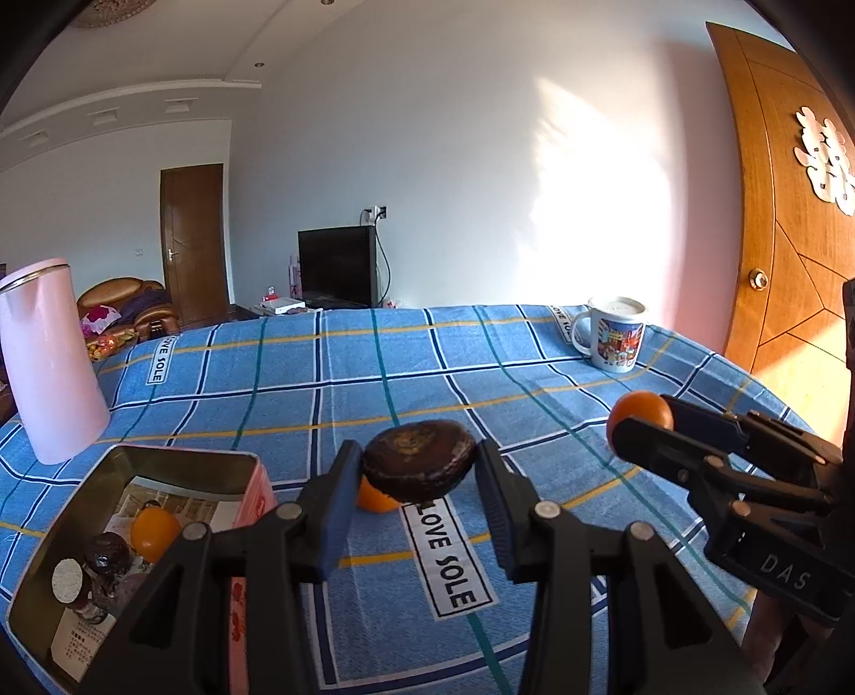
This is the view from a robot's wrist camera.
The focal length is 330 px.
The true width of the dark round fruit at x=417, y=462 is 3.9 cm.
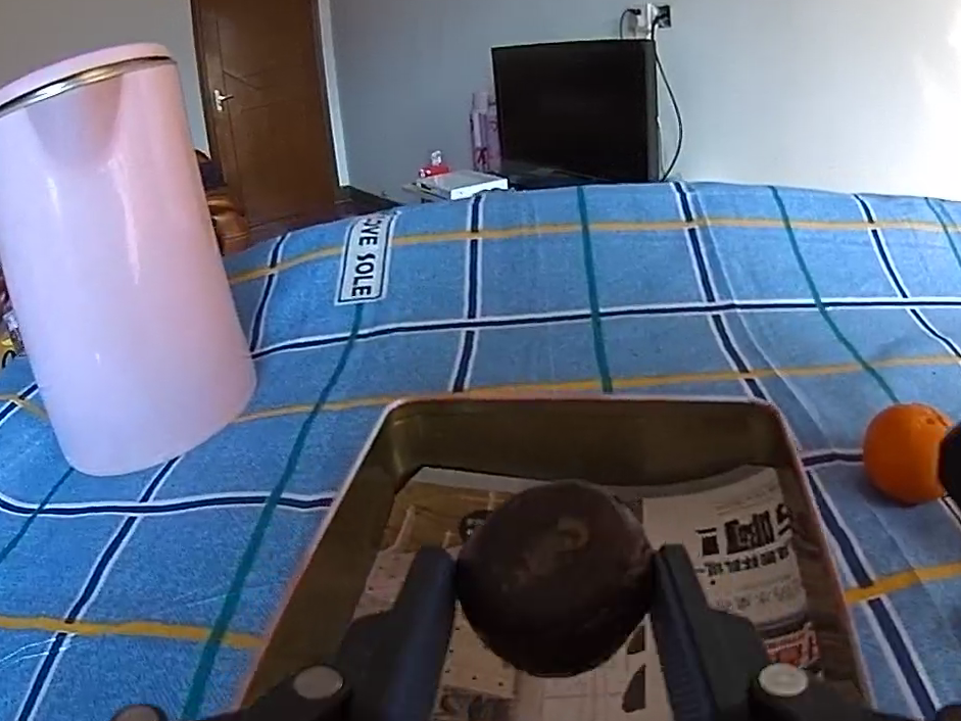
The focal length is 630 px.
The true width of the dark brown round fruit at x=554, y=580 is 3.6 cm.
